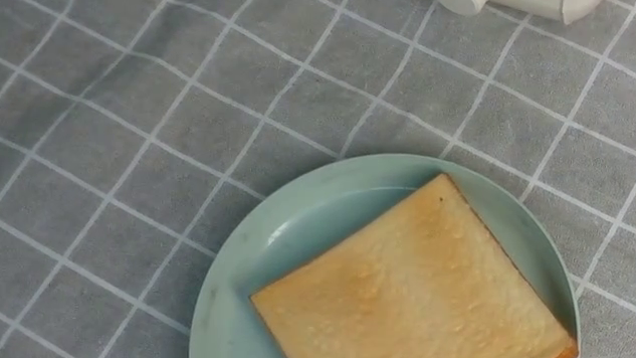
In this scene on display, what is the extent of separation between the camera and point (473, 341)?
0.403 m

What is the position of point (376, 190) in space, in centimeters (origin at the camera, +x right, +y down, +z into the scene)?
(3.0, 0.6, 47.6)

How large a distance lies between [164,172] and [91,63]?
0.279 ft

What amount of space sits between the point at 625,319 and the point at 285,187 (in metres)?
0.184

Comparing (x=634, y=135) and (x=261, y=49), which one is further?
(x=261, y=49)

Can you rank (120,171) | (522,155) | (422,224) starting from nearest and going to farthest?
(422,224), (522,155), (120,171)

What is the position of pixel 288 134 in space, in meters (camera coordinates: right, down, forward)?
(-0.015, -0.024, 0.506)

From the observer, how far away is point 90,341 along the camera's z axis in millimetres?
482

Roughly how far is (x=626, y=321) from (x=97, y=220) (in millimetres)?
282

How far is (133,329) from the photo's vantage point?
47.9 centimetres

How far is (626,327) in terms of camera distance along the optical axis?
0.427m

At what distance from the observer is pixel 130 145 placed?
0.521 metres

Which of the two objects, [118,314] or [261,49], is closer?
[118,314]

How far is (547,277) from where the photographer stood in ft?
1.420

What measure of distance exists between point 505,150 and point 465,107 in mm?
34

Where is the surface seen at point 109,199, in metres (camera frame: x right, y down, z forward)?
(-0.111, 0.012, 0.512)

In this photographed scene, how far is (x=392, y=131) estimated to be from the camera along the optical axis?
49.4 centimetres

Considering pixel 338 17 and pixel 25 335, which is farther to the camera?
pixel 338 17

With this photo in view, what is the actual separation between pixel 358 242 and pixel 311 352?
0.056 metres

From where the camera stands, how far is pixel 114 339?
48.0 centimetres

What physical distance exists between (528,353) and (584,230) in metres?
0.082

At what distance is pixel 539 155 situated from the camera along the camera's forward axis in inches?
18.58

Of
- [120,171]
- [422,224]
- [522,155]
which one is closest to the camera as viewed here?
[422,224]
